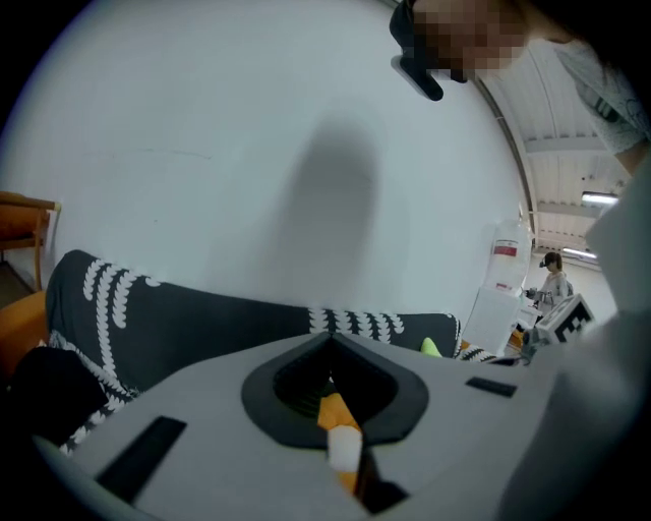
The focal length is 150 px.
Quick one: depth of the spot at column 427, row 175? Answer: approximately 45.0 cm
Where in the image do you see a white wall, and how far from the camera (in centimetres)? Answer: column 254, row 152, 27.9 cm
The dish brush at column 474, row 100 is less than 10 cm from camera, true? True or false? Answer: no dish brush in this image
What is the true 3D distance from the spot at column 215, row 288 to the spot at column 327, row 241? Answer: approximately 28.3 cm
